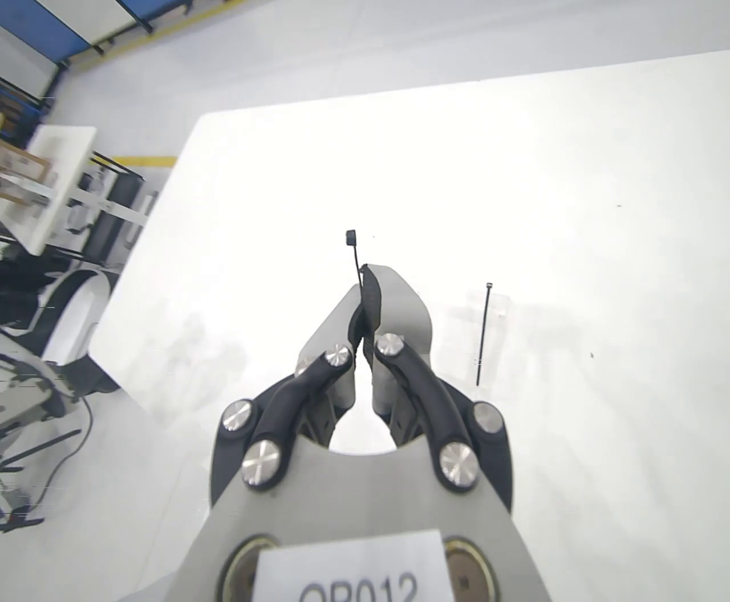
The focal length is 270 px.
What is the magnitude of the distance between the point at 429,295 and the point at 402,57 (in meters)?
1.50

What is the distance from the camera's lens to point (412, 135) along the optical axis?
1.113 ft

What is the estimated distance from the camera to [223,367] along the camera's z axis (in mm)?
374

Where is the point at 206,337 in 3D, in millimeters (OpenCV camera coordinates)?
(-258, 79, 404)

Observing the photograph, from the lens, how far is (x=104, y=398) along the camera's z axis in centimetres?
163.1

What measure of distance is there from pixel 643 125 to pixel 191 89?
2.82m

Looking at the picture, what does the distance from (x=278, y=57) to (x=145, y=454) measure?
2.52 metres

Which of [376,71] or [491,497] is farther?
[376,71]

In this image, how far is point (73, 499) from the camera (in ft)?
5.14

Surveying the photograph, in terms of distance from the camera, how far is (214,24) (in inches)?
82.24

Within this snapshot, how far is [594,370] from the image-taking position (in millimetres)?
209

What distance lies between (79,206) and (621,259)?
11.011ft

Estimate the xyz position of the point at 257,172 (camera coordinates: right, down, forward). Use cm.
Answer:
(-19.7, -20.7, 45.4)

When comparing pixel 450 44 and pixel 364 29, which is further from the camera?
pixel 364 29

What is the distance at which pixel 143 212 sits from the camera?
1.92m

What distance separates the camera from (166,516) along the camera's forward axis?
4.092 feet

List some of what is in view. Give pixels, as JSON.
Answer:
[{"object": "clear plastic sleeve", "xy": [501, 318]}, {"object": "held zip tie", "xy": [351, 238]}]

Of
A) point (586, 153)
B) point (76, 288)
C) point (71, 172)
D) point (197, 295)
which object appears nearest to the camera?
point (586, 153)
